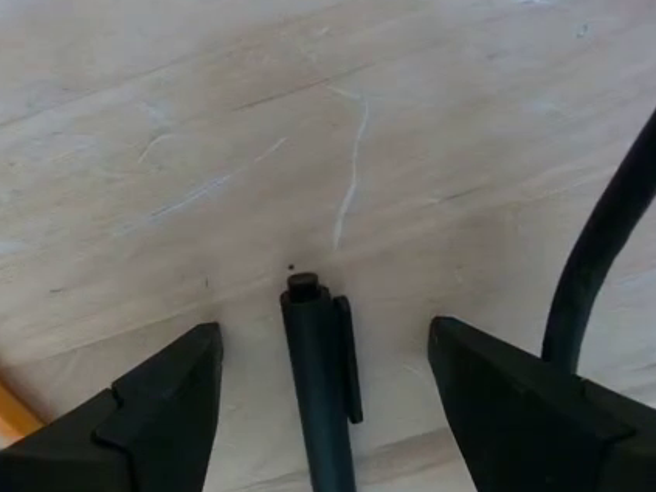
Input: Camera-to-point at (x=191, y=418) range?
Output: Roughly 7.9 centimetres.
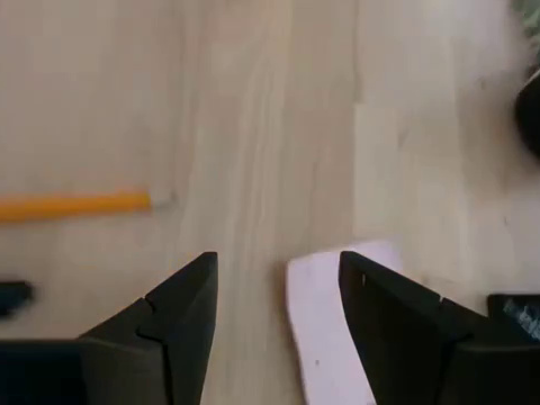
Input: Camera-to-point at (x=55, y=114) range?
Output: Roughly 14.1 centimetres.
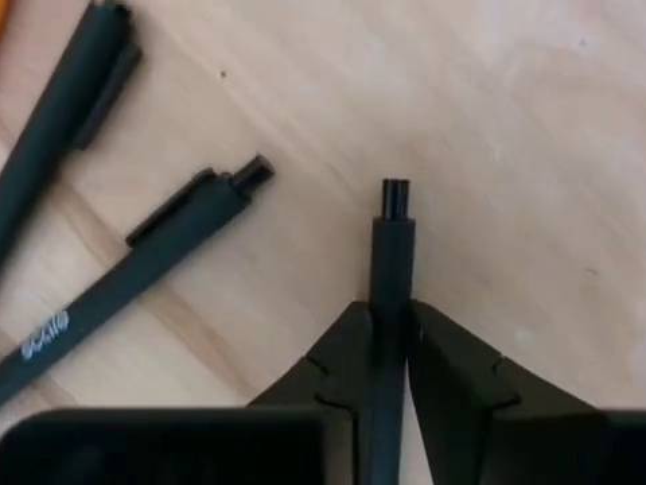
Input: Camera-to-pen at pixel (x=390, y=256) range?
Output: Roughly 8.6 centimetres.
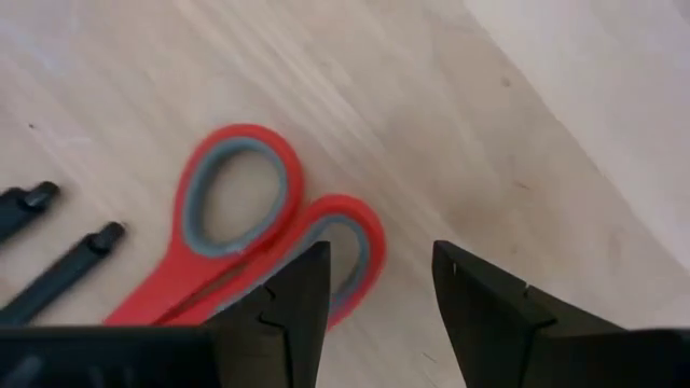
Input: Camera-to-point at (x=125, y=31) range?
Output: Roughly 11.6 centimetres.
